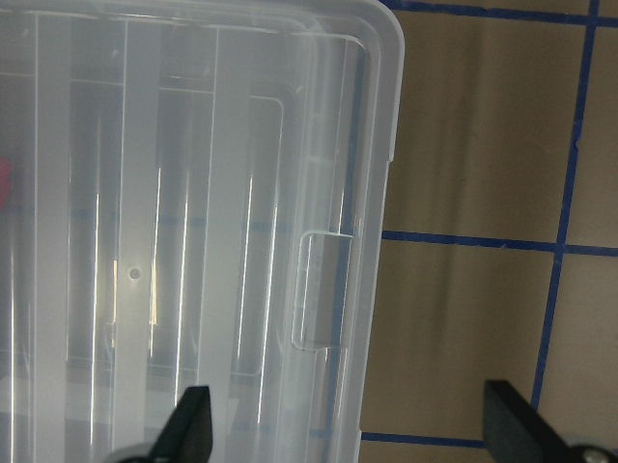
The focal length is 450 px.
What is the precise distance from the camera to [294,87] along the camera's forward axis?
42.6 cm

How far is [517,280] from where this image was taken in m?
0.493

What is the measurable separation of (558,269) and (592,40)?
0.241 meters

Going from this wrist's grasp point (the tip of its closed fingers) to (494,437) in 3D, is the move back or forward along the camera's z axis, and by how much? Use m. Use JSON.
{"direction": "back", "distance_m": 0.024}

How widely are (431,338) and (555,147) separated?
24.4 centimetres

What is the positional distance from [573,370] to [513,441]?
0.464 meters

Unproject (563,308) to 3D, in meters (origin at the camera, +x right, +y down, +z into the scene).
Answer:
(0.280, 0.085, 0.497)

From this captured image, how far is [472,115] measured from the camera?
1.535 ft

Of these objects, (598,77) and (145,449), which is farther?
(598,77)

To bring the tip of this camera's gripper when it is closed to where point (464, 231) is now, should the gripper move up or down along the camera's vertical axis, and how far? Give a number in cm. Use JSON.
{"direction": "up", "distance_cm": 5.8}

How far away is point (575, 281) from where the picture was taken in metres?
0.492

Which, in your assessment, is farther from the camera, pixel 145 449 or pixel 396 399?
pixel 396 399

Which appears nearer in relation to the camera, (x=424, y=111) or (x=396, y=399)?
(x=424, y=111)

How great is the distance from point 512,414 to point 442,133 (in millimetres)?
388

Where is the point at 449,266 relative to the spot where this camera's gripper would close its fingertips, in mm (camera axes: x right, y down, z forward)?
(139, -19, 331)

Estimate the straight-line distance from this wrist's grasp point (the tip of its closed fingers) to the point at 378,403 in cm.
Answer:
38.7

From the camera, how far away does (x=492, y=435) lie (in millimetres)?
138

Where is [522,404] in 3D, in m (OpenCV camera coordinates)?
(0.060, 0.049, 0.126)

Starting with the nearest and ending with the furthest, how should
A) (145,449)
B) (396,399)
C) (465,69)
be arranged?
1. (145,449)
2. (465,69)
3. (396,399)

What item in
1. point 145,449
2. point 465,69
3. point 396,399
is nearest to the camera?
point 145,449

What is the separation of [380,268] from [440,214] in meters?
0.087

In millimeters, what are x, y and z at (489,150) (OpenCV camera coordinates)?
(187, -85, 473)

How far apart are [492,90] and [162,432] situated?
0.460 m

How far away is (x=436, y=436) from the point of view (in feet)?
1.709

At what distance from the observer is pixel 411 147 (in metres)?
0.473

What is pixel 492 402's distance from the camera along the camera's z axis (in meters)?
0.137

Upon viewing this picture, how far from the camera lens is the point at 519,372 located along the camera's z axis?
0.508 meters
